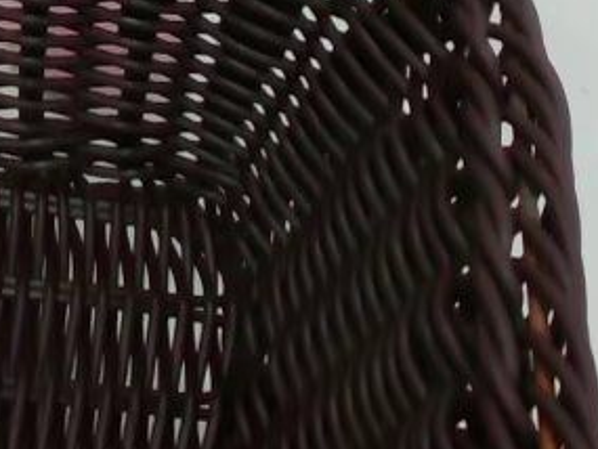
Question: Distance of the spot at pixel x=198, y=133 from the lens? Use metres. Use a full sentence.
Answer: The z-distance from the camera to the spot at pixel x=198, y=133 is 0.382 m.

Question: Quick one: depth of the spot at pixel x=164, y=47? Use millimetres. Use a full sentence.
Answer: The camera sees the spot at pixel x=164, y=47 at a depth of 353 mm.

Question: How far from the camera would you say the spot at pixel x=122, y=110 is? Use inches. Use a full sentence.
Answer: The spot at pixel x=122, y=110 sits 14.7 in from the camera.

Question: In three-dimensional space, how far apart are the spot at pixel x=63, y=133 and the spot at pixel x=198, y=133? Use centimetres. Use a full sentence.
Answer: The spot at pixel x=63, y=133 and the spot at pixel x=198, y=133 sit about 4.1 cm from each other.

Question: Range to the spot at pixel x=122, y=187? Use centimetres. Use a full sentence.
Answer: The range from the camera to the spot at pixel x=122, y=187 is 39.3 cm.

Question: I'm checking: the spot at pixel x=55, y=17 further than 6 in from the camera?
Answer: Yes

